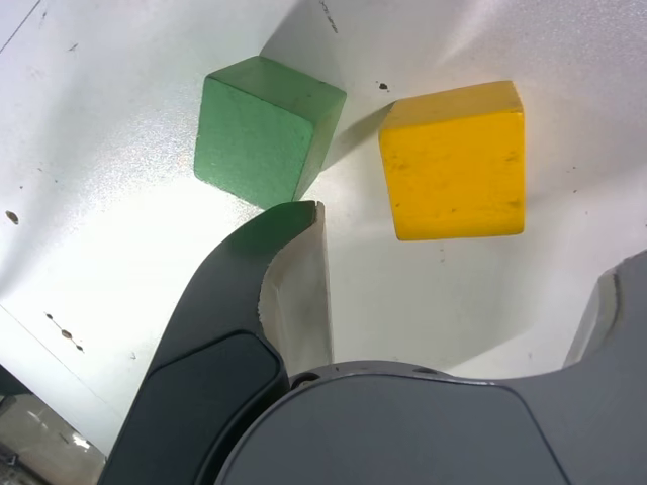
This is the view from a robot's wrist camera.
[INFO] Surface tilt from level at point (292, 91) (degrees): 89
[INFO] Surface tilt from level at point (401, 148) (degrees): 2
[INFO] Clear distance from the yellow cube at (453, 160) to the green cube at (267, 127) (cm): 2
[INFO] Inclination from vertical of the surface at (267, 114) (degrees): 86
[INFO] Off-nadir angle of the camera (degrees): 38
